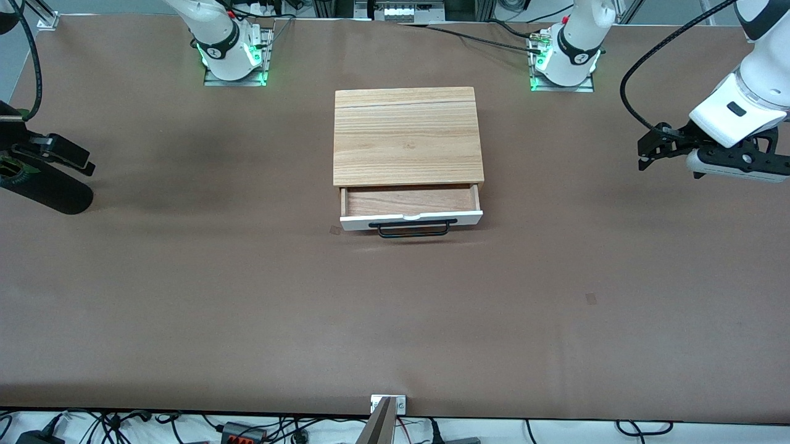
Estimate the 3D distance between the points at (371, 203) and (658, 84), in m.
1.002
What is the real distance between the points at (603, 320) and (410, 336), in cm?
49.4
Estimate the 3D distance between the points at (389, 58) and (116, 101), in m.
0.858
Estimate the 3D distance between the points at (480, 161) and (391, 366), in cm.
54.4
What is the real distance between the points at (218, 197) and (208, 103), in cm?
32.3
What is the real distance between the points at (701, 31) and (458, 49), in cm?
81.4
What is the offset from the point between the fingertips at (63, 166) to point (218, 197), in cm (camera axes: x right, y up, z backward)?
4.9, -2.2, -47.4
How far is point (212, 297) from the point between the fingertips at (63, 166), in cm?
48.4
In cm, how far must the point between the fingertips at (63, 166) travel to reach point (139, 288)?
48.5
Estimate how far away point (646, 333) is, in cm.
101.8
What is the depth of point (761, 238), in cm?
109.6
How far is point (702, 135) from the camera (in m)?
0.562
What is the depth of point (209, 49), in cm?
115.0
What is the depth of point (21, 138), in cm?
55.5
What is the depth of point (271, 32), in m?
1.333
